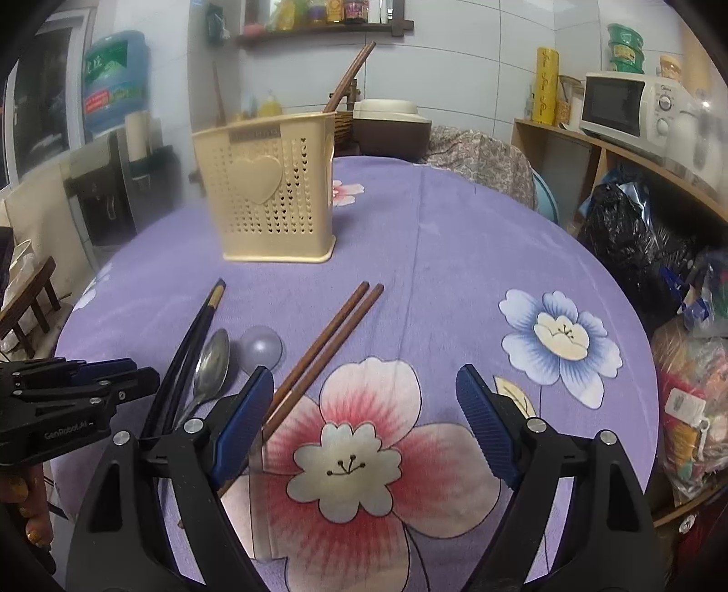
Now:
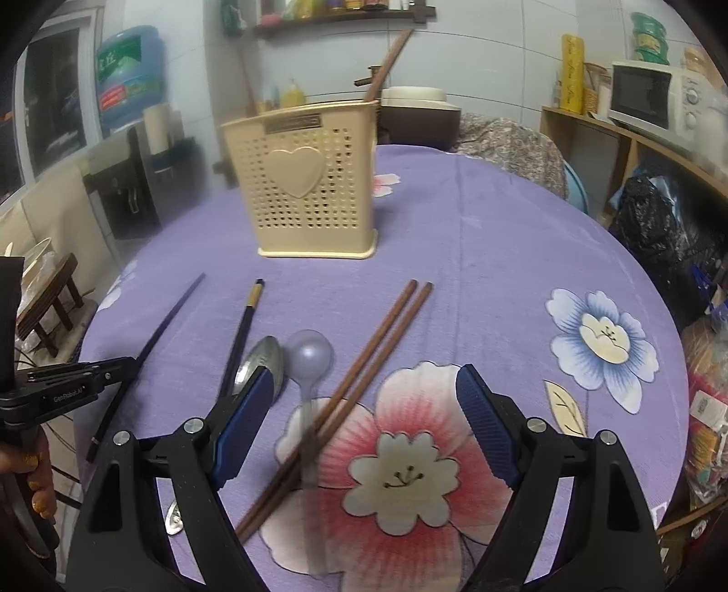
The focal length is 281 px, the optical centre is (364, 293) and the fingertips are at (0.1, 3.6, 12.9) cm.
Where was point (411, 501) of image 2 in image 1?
[354, 489]
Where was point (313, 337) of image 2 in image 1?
[266, 333]
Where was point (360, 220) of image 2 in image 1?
[315, 226]
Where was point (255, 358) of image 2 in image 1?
[211, 351]
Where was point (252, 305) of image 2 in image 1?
[214, 305]
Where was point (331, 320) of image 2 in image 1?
[284, 319]
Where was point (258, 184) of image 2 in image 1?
[223, 191]
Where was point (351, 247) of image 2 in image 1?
[308, 251]
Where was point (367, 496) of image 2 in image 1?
[310, 482]
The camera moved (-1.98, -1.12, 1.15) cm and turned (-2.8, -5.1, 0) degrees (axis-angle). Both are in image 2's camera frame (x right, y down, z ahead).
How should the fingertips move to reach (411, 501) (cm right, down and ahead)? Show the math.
Match in image 1: (354, 489)
Lens distortion: too large to triangulate
Depth by eye ≈ 11.9 cm
Right of the camera ≈ 2.5 cm
Down from the camera ≈ 11.2 cm
Offset = (right, down, depth) - fingertips = (2.5, 11.2, 11.9) - (0.1, 3.6, 12.9) = (2.4, 7.6, -1.0) cm
If I closed now, would that point be between the fingertips? no
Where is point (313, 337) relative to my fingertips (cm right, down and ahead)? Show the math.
Match in image 1: (266, 333)
Lens distortion: too large to triangulate
Depth by eye ≈ 19.3 cm
Right of the camera = (x - centre x) × depth / focal length = (313 - 364) × 19.3 / 281 = -3.5 cm
Down from the camera = (y - centre y) × depth / focal length = (337 - 293) × 19.3 / 281 = 3.0 cm
Offset = (right, down, depth) - fingertips = (-3.5, 3.0, 19.3) - (0.1, 3.6, 12.9) = (-3.6, -0.6, 6.4) cm
If I closed now, would that point be between the fingertips? no
